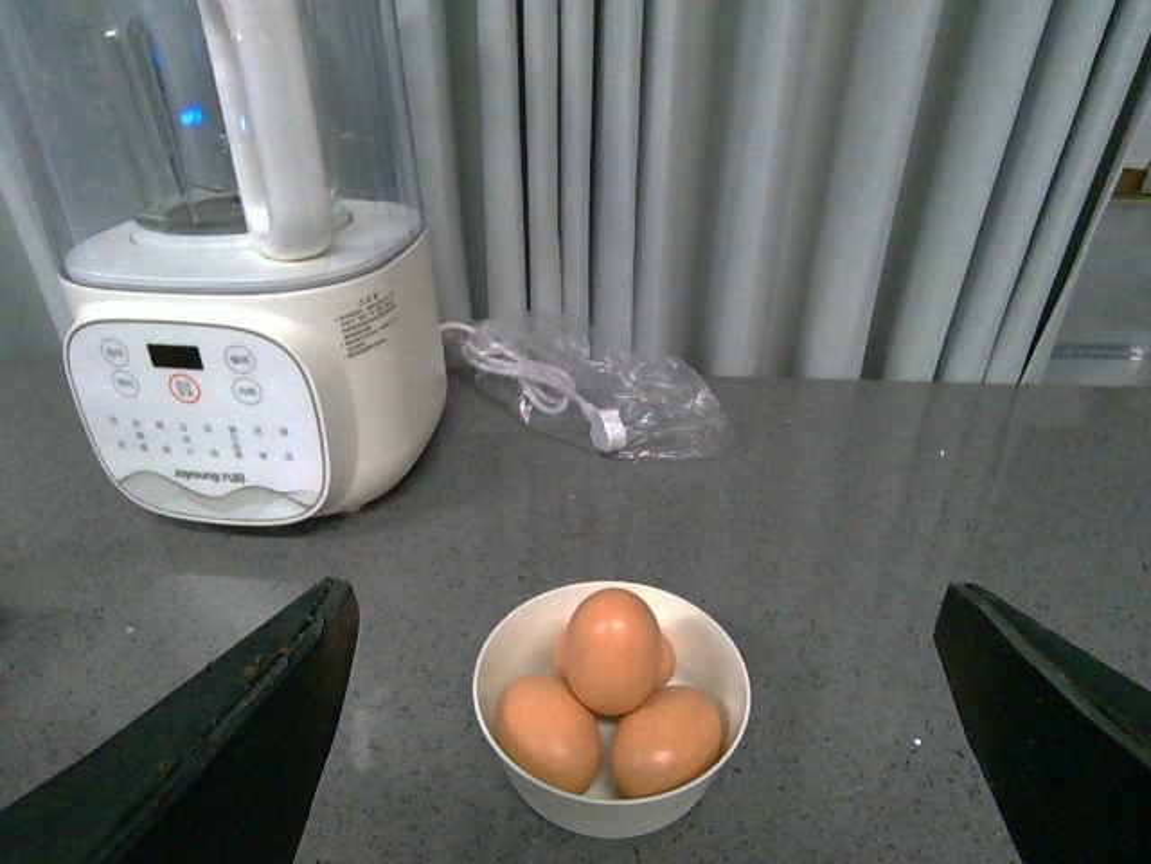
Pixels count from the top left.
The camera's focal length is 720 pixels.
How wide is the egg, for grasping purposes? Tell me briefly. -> About 47 millimeters, judging by the image.
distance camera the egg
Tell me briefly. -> Around 292 millimeters.
